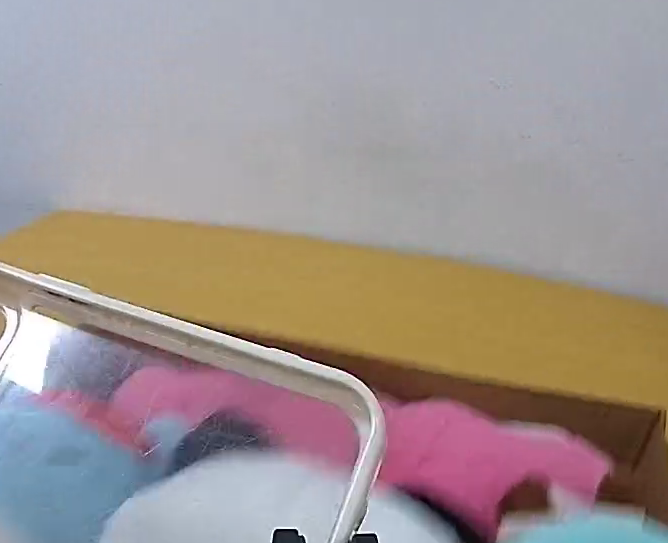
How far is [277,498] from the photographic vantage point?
12.2cm

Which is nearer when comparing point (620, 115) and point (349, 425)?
point (349, 425)

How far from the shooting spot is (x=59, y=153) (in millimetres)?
952

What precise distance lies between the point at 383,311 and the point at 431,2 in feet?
1.308

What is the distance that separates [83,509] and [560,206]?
2.467 feet

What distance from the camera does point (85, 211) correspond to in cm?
97.7

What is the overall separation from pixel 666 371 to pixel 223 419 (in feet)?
2.012

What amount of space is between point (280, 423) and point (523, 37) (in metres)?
0.712

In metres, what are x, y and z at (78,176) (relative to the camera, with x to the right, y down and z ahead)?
(-0.417, -0.170, 0.955)

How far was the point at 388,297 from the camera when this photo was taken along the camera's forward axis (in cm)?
71.2

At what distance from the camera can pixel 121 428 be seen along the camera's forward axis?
5.19 inches

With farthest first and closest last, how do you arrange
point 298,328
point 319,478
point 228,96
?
point 228,96
point 298,328
point 319,478

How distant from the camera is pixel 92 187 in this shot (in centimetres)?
95.6

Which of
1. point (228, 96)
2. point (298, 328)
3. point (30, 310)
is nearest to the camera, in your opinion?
point (30, 310)

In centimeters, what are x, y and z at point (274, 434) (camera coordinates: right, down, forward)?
(-1.3, 3.5, 13.0)

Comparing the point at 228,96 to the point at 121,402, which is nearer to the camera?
the point at 121,402

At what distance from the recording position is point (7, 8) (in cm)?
87.3

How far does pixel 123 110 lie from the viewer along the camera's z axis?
0.892 m

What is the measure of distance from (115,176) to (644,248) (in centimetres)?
78.8

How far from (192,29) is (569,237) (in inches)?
23.16

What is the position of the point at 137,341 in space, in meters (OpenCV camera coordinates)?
(-0.048, 0.016, 0.144)

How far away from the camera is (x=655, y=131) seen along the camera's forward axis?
0.699m

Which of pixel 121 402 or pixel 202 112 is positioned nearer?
pixel 121 402
